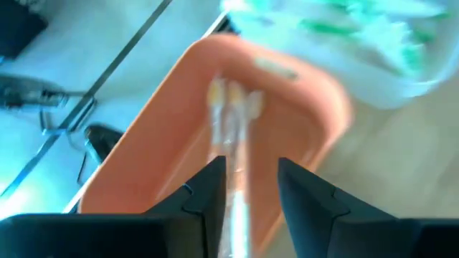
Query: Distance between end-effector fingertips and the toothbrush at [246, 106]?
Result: 145 millimetres
